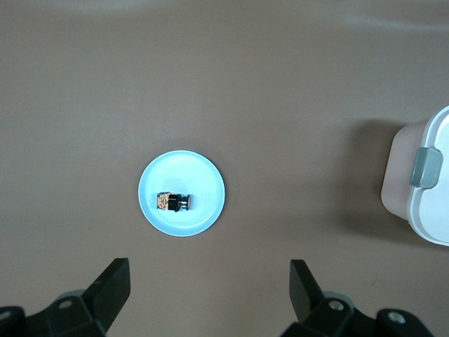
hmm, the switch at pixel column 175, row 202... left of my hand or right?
Left
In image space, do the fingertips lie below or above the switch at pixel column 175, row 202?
Below
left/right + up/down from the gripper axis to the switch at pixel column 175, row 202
Left 9.7 cm; down 3.7 cm
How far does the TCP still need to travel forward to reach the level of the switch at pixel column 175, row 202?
39.8 cm
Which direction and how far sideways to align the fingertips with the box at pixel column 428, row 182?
Right 33.7 cm
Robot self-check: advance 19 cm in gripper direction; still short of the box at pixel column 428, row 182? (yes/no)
Yes
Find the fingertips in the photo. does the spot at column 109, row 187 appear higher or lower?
Higher
